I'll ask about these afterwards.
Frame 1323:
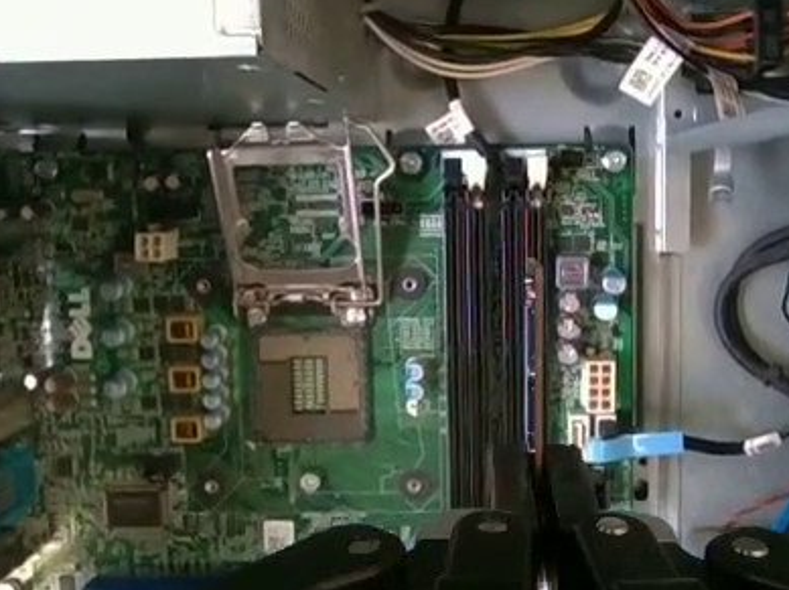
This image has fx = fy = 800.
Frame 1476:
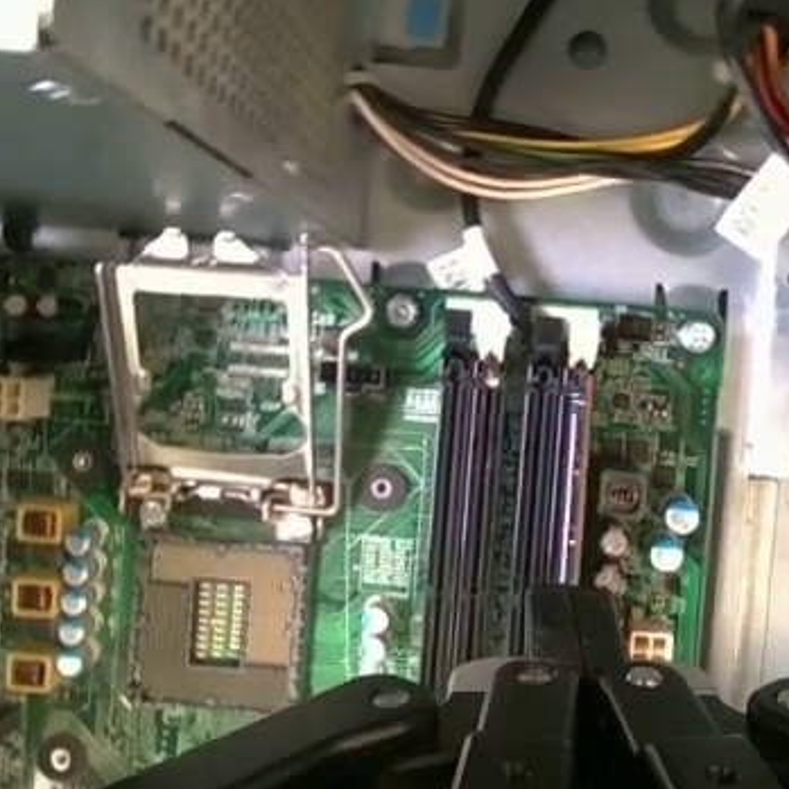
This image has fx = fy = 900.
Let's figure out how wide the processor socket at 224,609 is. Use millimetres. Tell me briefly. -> Just about 40 mm.
